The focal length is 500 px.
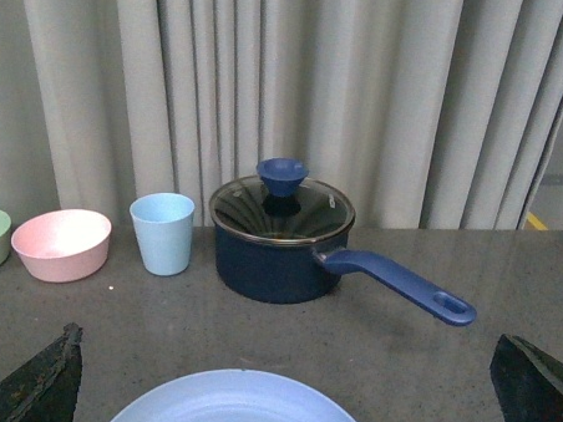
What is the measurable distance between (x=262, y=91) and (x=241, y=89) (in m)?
0.03

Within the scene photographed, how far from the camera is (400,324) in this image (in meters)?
0.55

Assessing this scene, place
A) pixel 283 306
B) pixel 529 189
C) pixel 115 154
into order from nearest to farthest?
1. pixel 283 306
2. pixel 115 154
3. pixel 529 189

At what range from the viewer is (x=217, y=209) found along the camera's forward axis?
1.941ft

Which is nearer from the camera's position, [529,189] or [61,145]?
[61,145]

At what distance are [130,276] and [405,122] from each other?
0.41m

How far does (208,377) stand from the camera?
41.6 centimetres

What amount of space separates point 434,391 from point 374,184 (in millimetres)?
365

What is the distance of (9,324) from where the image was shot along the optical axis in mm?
509

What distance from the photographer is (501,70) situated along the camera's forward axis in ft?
2.11

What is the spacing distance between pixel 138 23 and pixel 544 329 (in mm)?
576

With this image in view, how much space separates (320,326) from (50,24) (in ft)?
1.52

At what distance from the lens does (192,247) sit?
0.68 m

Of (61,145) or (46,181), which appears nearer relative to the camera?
(61,145)

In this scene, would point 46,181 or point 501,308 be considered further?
point 46,181

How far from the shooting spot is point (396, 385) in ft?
1.54

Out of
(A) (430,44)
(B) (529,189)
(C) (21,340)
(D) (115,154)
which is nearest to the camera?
(C) (21,340)

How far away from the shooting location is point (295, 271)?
1.797 ft

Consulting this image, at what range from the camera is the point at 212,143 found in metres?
0.67

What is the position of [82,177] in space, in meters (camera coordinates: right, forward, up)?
(-0.274, 0.667, 0.046)

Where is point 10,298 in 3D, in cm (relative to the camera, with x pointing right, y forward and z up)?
(-31.7, 55.0, -10.2)

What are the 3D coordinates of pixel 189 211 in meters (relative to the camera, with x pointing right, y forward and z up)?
(-0.117, 0.625, 0.000)

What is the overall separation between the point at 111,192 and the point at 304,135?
29.1 centimetres
